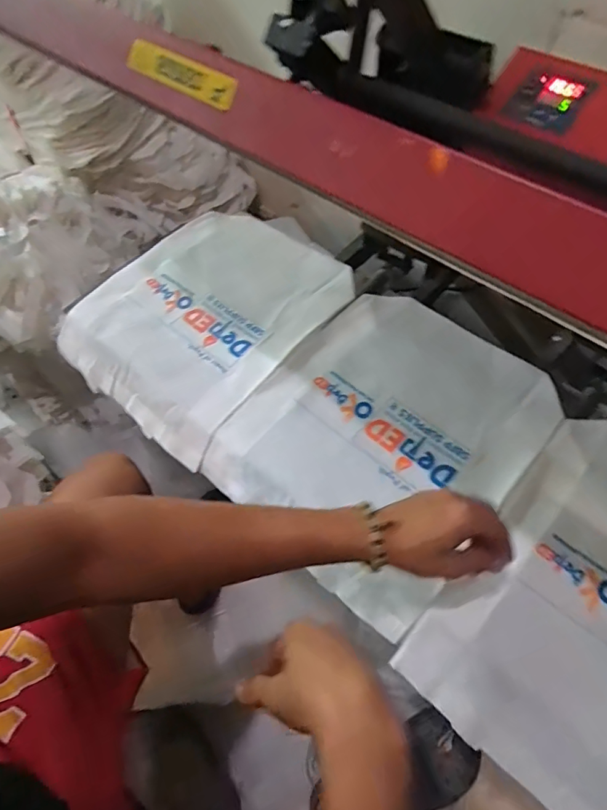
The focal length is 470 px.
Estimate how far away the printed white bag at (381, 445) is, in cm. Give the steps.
Edge pixels: (523, 360), (327, 590)
Real span ≈ 40.3 cm
Apparent span = √((523 - 327)² + (590 - 360)²) = 302 px
Distance = focal length · real span / apparent span = 470 · 40.3 / 302 = 62.7 cm
